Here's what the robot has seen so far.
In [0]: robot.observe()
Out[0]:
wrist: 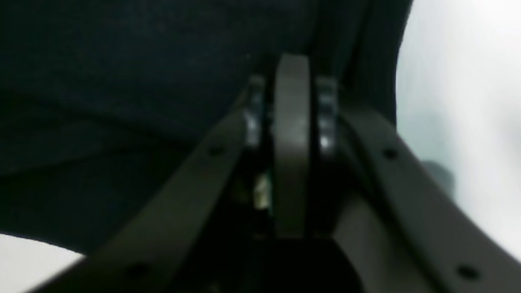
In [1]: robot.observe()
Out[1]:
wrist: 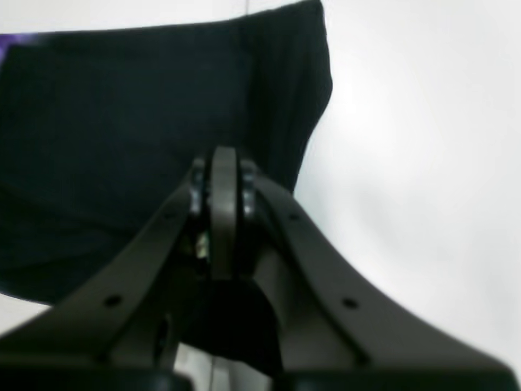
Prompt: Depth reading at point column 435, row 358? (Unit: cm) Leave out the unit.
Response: 4.9

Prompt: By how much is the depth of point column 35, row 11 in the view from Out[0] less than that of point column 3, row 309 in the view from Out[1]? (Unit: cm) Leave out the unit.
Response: 4.6

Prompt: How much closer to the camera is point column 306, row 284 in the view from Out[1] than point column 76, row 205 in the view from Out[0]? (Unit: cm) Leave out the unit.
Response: 11.9

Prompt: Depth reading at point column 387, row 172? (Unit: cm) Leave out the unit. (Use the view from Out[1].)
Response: 22.3

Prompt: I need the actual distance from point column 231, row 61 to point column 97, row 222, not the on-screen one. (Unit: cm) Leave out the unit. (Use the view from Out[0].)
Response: 8.9

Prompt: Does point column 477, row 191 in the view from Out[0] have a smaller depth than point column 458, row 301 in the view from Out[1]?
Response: Yes.

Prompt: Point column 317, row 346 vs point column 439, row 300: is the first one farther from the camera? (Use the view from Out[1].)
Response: No.

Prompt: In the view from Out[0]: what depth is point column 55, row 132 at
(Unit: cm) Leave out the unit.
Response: 17.7

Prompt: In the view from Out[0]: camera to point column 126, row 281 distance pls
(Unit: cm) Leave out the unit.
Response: 5.8

